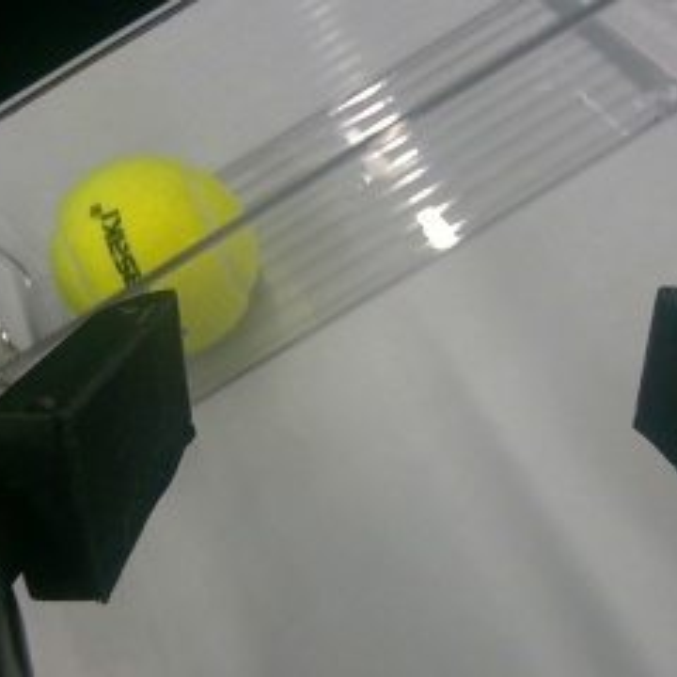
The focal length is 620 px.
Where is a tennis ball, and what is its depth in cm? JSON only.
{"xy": [145, 204], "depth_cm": 18.6}
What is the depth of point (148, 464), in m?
0.084
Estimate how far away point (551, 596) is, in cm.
17.8
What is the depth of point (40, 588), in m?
0.072
